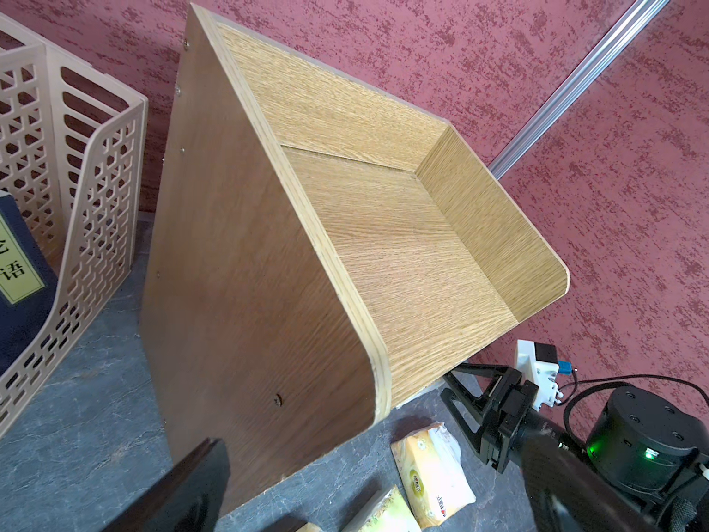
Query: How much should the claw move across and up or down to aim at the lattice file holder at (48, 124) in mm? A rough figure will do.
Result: Move the gripper 337 mm to the left and 74 mm up.
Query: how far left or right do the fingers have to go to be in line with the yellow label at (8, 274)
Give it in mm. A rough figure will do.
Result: Best guess: 366 mm to the left.
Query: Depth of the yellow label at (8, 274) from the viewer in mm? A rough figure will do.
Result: Looks like 309 mm.
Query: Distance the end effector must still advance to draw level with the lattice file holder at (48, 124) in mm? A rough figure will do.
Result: 288 mm along the approach axis.
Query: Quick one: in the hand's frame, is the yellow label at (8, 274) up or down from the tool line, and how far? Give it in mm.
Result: The TCP, moving up or down in the gripper's frame to center on the yellow label at (8, 274), needs to go 51 mm down.
